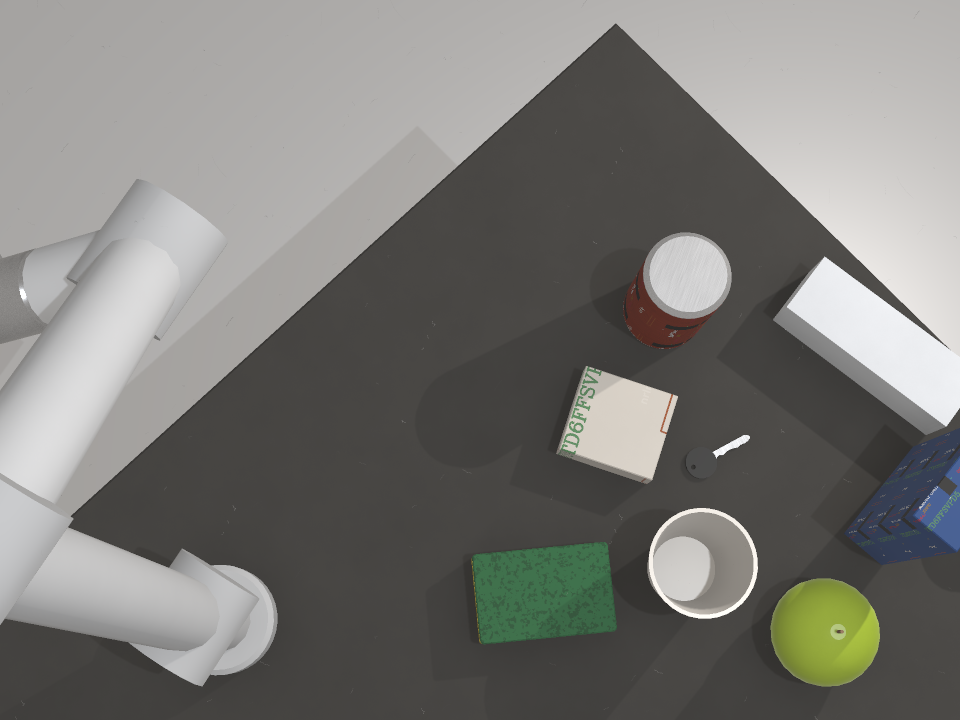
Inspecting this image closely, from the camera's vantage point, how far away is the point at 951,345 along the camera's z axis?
204.6 centimetres

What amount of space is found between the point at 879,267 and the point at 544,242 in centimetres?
100.9

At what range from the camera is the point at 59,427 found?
650 mm

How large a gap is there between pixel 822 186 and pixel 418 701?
47.89 inches

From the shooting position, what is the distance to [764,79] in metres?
2.11

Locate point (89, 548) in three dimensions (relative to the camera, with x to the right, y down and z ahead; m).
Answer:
(-0.189, 0.091, 0.699)

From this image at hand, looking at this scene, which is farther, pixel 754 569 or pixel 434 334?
pixel 434 334

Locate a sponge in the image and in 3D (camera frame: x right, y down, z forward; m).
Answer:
(543, 593), at (0.049, 0.180, 1.118)

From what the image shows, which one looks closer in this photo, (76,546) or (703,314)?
(76,546)

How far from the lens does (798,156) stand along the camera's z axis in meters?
2.09

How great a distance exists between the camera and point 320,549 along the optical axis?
3.754ft

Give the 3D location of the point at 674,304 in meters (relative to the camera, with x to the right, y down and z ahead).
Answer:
(0.143, -0.041, 1.066)

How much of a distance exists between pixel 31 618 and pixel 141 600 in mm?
118

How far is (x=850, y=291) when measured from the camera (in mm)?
1150

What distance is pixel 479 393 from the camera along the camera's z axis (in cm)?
117.2

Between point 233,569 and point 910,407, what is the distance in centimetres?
54.5

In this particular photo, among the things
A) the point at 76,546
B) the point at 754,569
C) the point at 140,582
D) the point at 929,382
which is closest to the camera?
the point at 76,546

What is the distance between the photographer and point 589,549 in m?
1.12
